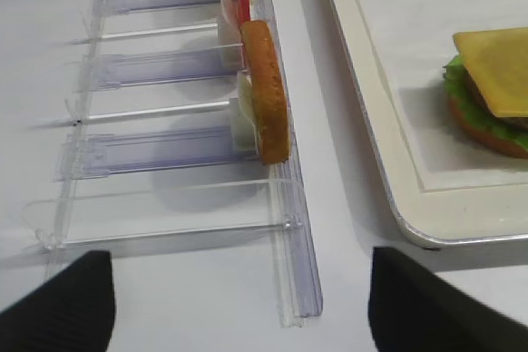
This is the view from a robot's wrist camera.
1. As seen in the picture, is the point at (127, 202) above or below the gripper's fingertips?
above
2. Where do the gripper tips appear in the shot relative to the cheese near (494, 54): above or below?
below
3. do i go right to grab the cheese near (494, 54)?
yes
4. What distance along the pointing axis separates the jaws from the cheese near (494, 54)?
approximately 22.6 centimetres
